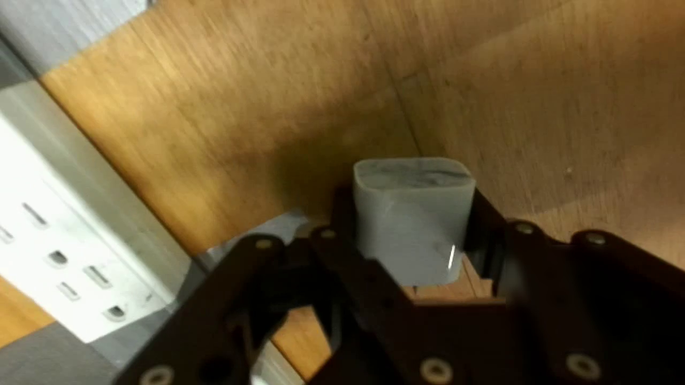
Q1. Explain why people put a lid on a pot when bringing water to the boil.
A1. A lid traps heat and steam, so the water boils sooner and less energy is wasted.

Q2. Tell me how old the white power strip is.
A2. I can't tell the power strip's age from a photo.

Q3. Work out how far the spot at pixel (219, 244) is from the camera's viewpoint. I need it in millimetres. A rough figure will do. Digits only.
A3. 170

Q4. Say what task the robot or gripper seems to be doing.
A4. Gripping a small pale object

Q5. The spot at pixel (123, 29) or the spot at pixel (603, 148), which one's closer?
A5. spot at pixel (123, 29)

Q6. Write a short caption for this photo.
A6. Black gripper above a wooden surface

